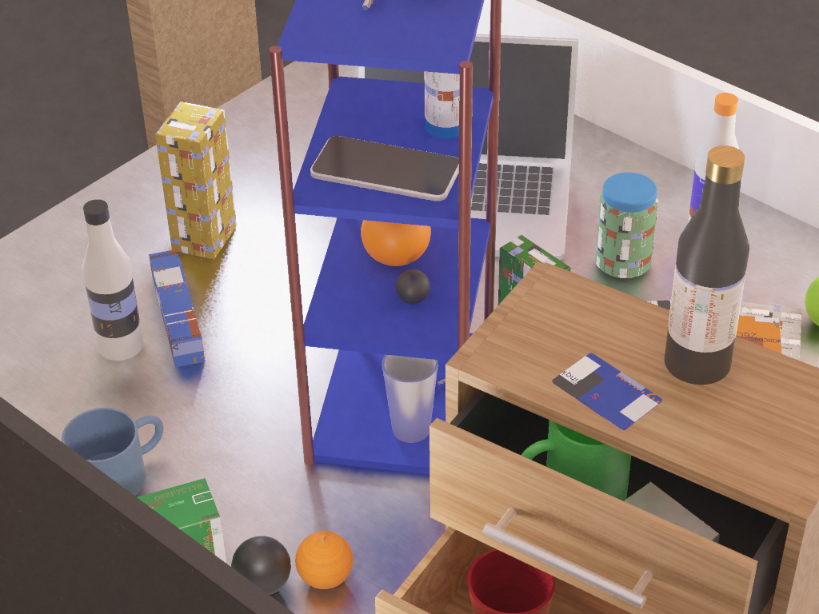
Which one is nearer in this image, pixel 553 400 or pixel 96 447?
pixel 553 400

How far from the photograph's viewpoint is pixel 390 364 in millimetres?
1973

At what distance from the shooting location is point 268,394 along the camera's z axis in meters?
2.089

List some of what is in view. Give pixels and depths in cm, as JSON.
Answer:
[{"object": "cup", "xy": [409, 395], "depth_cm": 194.1}, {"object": "card", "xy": [607, 391], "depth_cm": 146.4}]

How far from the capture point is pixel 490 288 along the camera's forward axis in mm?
2087

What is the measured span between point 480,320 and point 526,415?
0.558 meters

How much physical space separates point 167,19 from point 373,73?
100.3cm

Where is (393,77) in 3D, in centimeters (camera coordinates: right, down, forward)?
(-2.3, -33.2, 238.6)

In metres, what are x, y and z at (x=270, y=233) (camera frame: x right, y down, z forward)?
(-0.197, -0.105, 2.331)

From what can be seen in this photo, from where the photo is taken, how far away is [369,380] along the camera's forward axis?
2088mm

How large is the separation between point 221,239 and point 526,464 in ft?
3.208

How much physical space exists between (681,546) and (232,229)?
1120 millimetres

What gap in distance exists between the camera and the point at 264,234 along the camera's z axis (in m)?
2.329

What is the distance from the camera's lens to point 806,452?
4.615 ft

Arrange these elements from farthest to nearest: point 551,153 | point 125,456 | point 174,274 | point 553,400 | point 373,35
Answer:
point 551,153
point 174,274
point 125,456
point 373,35
point 553,400

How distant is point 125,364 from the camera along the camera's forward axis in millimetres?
2134

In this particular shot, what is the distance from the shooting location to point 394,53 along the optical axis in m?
1.600

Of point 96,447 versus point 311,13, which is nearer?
point 311,13
